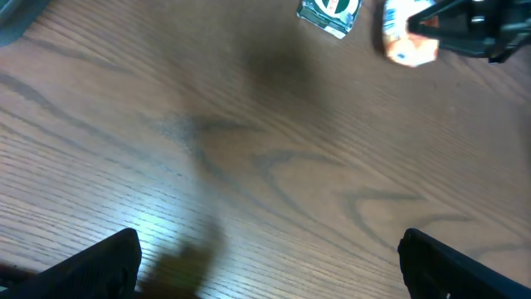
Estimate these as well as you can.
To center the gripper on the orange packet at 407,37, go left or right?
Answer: right
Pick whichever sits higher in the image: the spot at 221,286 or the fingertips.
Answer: the fingertips
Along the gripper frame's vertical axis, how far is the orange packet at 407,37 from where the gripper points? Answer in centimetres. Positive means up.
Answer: 5.4
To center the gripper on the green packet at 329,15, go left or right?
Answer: right
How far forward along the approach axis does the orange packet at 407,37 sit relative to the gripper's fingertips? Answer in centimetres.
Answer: 23.7
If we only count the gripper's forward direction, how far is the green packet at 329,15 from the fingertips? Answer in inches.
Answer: 10.0
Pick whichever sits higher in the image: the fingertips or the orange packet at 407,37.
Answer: the orange packet at 407,37
